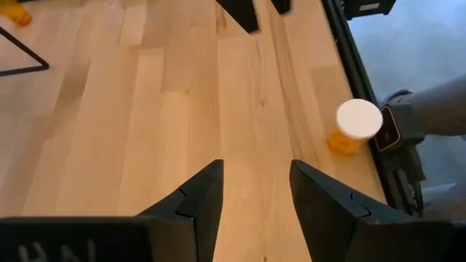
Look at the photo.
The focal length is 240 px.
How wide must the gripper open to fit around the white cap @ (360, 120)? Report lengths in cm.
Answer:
around 4.5 centimeters
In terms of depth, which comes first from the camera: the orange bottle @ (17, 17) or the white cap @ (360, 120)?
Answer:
the white cap
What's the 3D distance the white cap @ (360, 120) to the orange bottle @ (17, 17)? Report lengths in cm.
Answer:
around 67.0 centimeters
